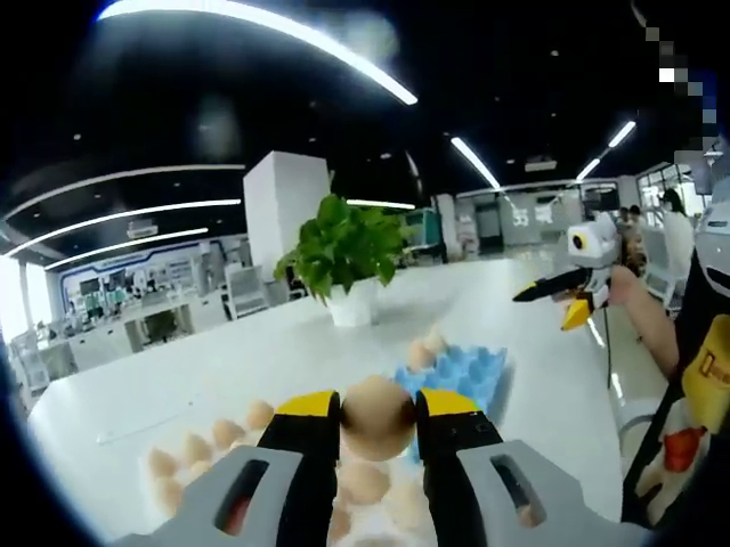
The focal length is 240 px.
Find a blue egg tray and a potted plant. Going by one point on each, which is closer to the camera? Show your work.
Blue egg tray: pixel (470, 373), depth: about 28.1 cm
Potted plant: pixel (350, 245), depth: about 56.1 cm
Compare the depths: 28.1 < 56.1
Answer: blue egg tray
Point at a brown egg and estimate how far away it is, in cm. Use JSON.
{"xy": [379, 410], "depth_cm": 9.4}
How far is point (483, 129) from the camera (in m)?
3.239
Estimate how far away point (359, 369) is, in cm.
41.2
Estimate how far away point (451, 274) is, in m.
1.250
